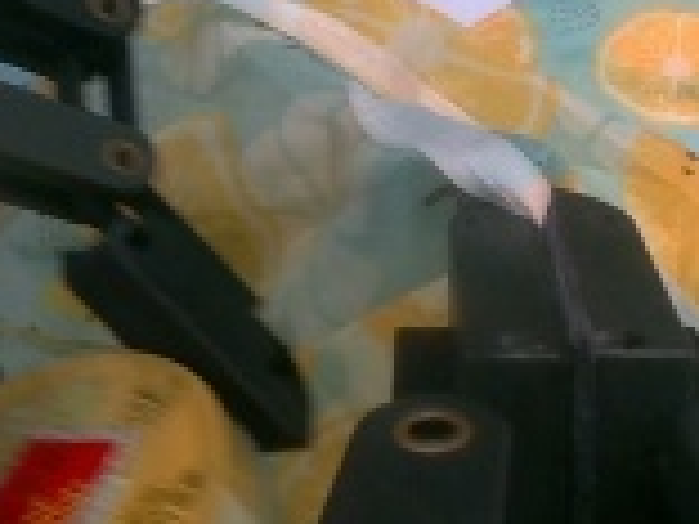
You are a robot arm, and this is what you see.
### At what distance from the camera does point <580, 20> appear, in cm? Format: JSON
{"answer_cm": 31.3}

### At what distance from the camera does point <445, 508> appear, in cm? Format: JSON
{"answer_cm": 6.3}

### At what distance from the camera does point <118, 485> appear, in cm? Format: JSON
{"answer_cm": 12.2}

### At what distance from the camera does point <181, 463> appear, in cm? Format: JSON
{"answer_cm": 12.9}

### At what distance from the camera does point <642, 82> appear, in cm? Format: JSON
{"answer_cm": 29.5}

### At what distance from the camera does point <365, 476> appear, in cm? Format: JSON
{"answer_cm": 6.7}

### what is distance of point <638, 360> to the camera
In cm, please. Format: JSON
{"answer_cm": 7.7}

